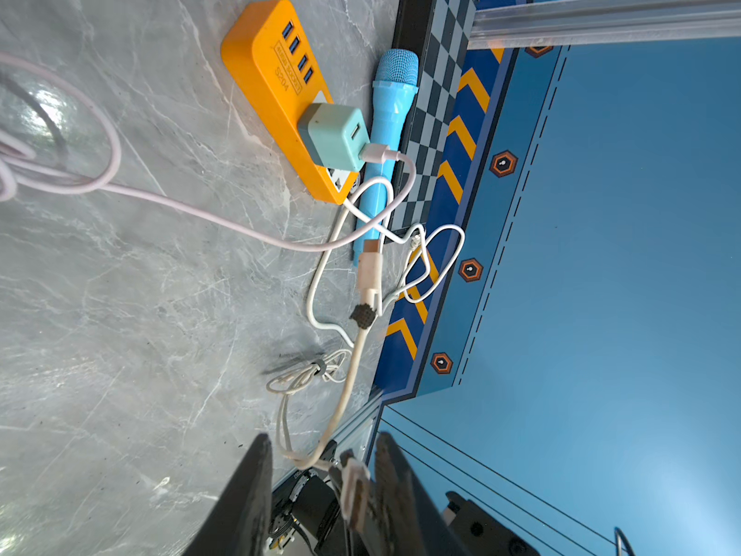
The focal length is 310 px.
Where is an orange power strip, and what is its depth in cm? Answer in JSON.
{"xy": [272, 66], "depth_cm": 20.5}
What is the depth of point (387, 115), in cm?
34.5
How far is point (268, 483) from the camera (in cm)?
8.6
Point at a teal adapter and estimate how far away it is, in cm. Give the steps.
Location: (334, 134)
Edges: (298, 132), (368, 141)
Apparent size = sqrt((368 - 298)^2 + (141 - 132)^2) = 71 px
Real size ≈ 5.3 cm
Depth = focal length * real size / apparent size = 310 * 5.3 / 71 = 23.1 cm
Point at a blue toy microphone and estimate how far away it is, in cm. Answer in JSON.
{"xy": [396, 87], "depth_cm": 32.8}
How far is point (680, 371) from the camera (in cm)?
47.7
